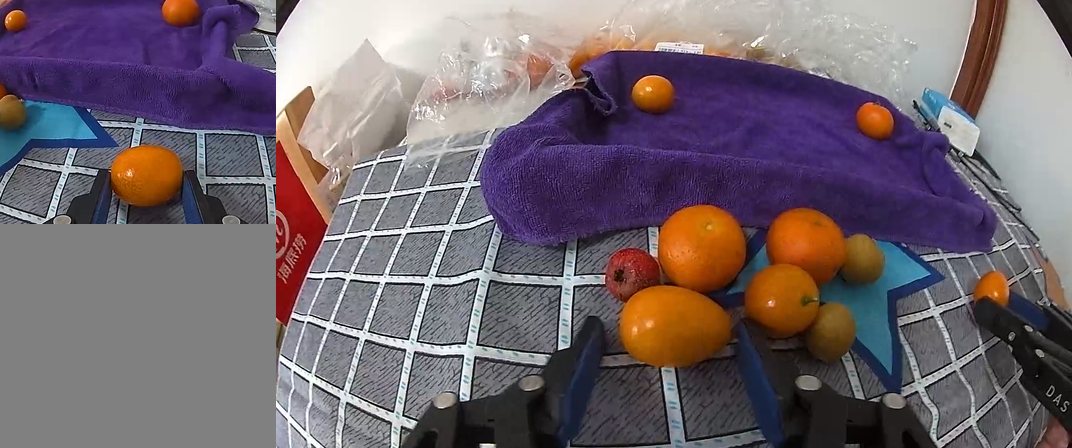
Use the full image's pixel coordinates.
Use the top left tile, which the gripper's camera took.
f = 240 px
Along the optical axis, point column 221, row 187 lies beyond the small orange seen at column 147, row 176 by 2 centimetres.
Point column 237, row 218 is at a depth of 7 centimetres.
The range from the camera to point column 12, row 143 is 16 centimetres.
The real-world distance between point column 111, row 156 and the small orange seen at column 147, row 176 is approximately 5 centimetres.
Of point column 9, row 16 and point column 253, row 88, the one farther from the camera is point column 9, row 16.
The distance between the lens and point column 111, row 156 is 15 centimetres.
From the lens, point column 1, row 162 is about 15 centimetres away.
